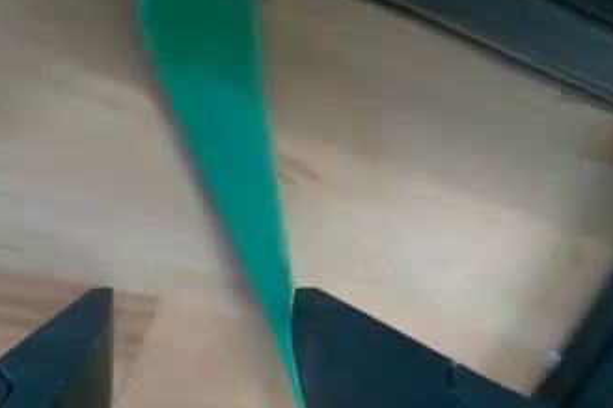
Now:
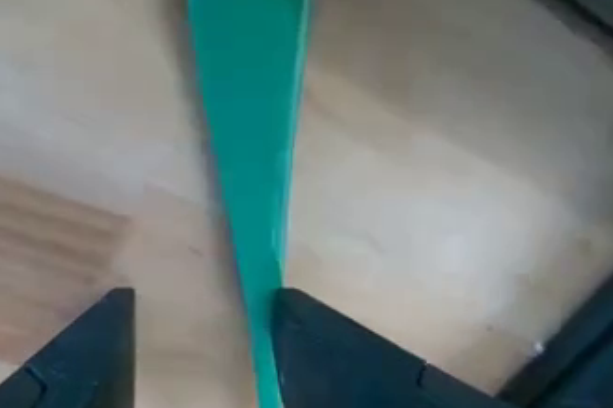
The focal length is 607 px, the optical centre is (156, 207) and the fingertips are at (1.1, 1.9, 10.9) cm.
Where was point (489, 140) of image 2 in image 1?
[465, 177]
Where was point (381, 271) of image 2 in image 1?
[391, 305]
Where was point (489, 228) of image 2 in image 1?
[483, 253]
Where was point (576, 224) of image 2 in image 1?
[563, 238]
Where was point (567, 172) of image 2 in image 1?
[544, 193]
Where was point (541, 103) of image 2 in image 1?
[505, 137]
